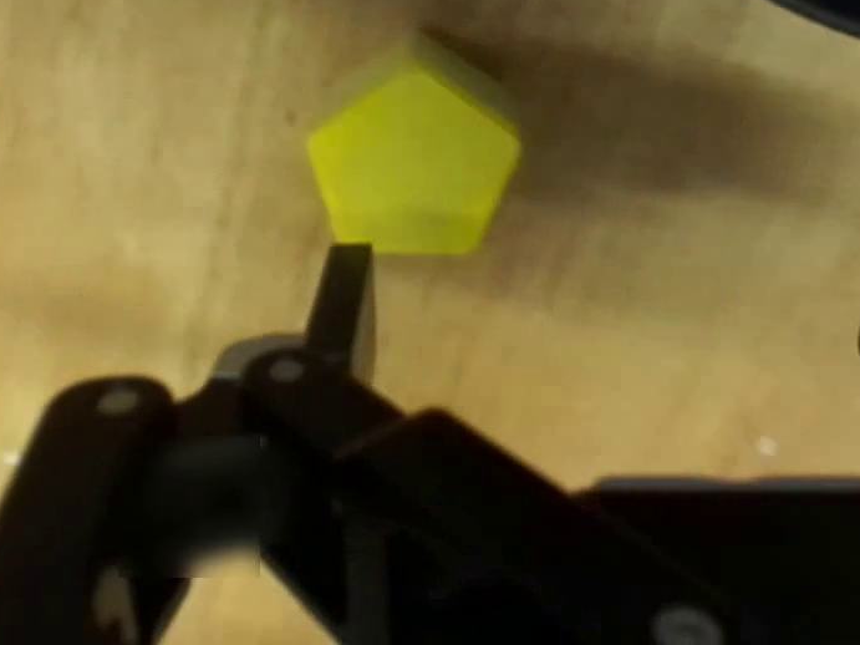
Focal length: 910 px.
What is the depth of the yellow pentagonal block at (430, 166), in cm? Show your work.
Actual size ≈ 3.6 cm
Endpoints: (331, 112), (497, 203)
Apparent size = √((497 - 331)² + (203 - 112)²) = 189 px
Distance from the camera = focal length × actual size / apparent size = 910 × 3.6 / 189 = 17.3 cm
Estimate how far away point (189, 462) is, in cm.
10.8
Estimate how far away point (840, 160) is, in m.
0.219
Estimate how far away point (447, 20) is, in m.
0.203
